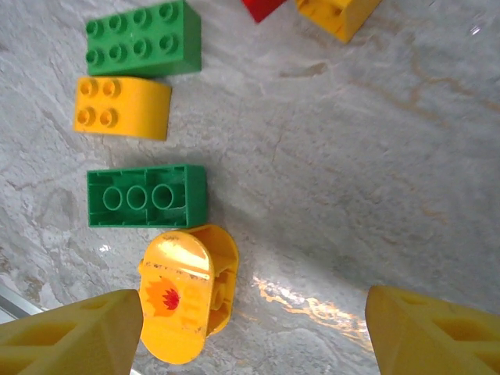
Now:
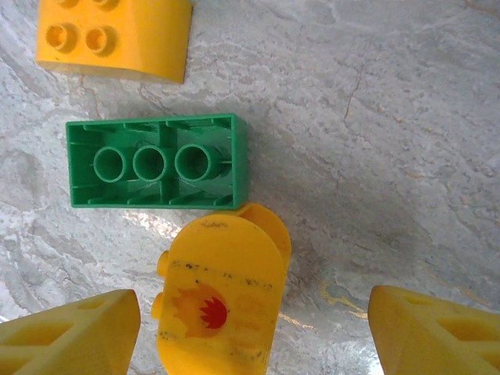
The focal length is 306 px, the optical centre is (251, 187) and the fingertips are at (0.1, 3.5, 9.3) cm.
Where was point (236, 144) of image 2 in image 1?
[188, 184]
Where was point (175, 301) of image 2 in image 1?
[147, 290]
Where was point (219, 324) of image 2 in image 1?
[174, 307]
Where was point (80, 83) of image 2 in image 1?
[101, 142]
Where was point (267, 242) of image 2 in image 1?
[202, 249]
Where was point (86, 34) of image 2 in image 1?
[100, 114]
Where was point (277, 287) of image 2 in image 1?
[209, 280]
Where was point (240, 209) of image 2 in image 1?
[193, 228]
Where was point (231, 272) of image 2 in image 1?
[181, 270]
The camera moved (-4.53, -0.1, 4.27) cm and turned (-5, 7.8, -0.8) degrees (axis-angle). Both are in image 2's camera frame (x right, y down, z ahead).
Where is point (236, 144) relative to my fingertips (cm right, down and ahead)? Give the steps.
Match in image 1: (188, 184)
Lens distortion: small
With the camera's turn undone = (188, 184) rotated by (5, -7.8, 0.8) degrees = (143, 155)
Disparity in x = 143 - 236 = -93 px
Pixels from centre = 143 - 251 = -108 px
Depth = (focal length * move right - pixels from centre * move ahead) / disparity = (306 * (-4.53) - (-108) * 4.27) / (-93) = (-1386.18 - (-461.16)) / (-93) = -925.02 / (-93) = 9.9 cm
Right of the camera = (x - centre x) * depth / focal length = (236 - 251) * 9.9 / 306 = -0.5 cm
Down from the camera = (y - centre y) * depth / focal length = (144 - 187) * 9.9 / 306 = -1.4 cm
Offset = (right, down, depth) - fingertips = (-0.5, -1.4, 9.9) - (0.1, 3.5, 9.3) = (-0.6, -4.9, 0.6) cm
Would closing now pinch that exact spot? no
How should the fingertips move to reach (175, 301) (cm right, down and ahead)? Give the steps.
Match in image 1: (147, 290)
Lens distortion: small
With the camera's turn undone = (147, 290) rotated by (5, -7.8, 0.8) degrees = (100, 264)
Disparity in x = 100 - 175 = -75 px
Pixels from centre = 100 - 251 = -151 px
Depth = (focal length * move right - pixels from centre * move ahead) / disparity = (306 * (-4.53) - (-151) * 4.27) / (-75) = (-1386.18 - (-644.77)) / (-75) = -741.41 / (-75) = 9.9 cm
Right of the camera = (x - centre x) * depth / focal length = (175 - 251) * 9.9 / 306 = -2.5 cm
Down from the camera = (y - centre y) * depth / focal length = (301 - 187) * 9.9 / 306 = 3.7 cm
Offset = (right, down, depth) - fingertips = (-2.5, 3.7, 9.9) - (0.1, 3.5, 9.3) = (-2.6, 0.2, 0.6) cm
Would closing now pinch that exact spot? maybe
